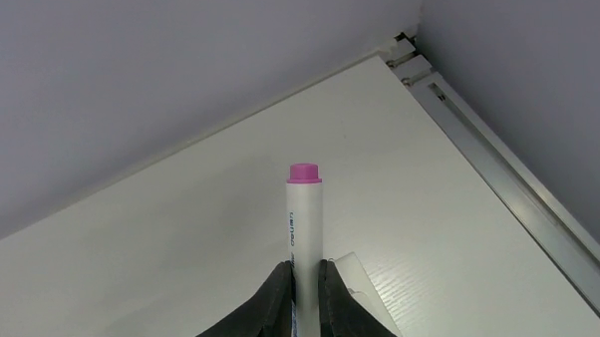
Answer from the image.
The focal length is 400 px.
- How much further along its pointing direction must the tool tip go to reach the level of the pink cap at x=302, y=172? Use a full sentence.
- To be level with the pink cap at x=302, y=172, the gripper must still advance 18 mm.
